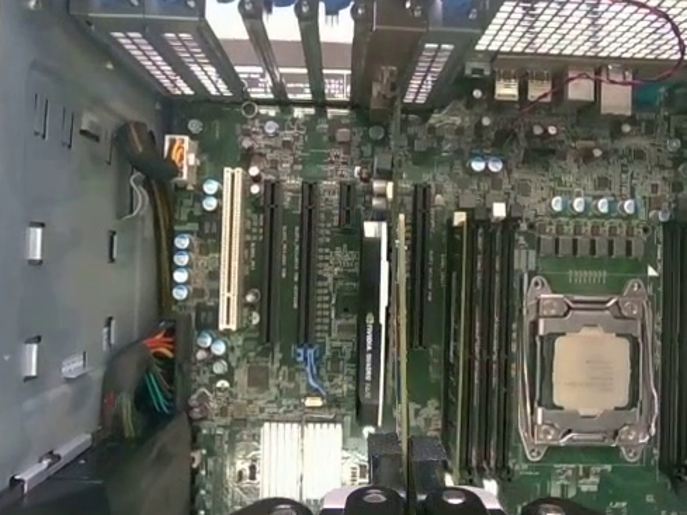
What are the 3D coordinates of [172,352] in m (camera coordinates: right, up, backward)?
(-0.086, -0.048, -0.285)

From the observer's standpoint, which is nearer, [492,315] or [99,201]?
[99,201]

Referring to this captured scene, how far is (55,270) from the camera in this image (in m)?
0.203

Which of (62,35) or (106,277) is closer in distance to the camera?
(62,35)

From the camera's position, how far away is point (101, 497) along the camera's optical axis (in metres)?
0.192

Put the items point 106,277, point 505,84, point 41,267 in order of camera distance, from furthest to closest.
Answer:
point 505,84
point 106,277
point 41,267

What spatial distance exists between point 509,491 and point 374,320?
148 millimetres

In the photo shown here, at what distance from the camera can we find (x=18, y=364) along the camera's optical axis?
0.182 meters

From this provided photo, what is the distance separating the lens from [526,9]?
0.730 feet

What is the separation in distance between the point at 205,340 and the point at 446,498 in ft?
0.676

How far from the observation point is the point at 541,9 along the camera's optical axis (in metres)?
0.222

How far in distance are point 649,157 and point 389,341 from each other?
193mm

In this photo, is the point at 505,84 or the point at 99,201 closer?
the point at 99,201

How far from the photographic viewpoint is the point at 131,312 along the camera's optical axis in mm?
272

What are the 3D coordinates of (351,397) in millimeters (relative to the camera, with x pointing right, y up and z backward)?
(5, -77, -308)

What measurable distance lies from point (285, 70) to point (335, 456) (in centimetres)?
19.9

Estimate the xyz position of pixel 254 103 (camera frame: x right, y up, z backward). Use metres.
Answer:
(-0.049, 0.085, -0.308)

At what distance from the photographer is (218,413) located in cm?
30.8

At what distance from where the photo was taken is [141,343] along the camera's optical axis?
258 mm

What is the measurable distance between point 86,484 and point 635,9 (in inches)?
10.73

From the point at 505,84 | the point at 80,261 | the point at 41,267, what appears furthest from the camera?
the point at 505,84

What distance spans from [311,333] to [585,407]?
0.512ft

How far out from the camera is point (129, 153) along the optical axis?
0.244m
